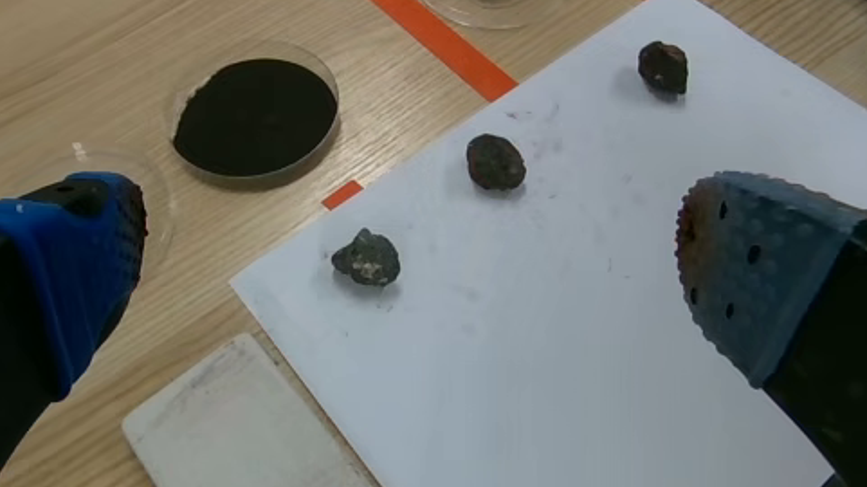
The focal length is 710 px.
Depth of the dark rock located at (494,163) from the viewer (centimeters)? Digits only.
32.4
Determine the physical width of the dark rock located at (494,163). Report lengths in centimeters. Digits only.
2.5
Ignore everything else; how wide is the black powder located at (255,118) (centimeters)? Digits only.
8.2
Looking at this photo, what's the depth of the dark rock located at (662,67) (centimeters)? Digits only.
34.8
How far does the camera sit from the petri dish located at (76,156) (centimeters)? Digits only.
36.0
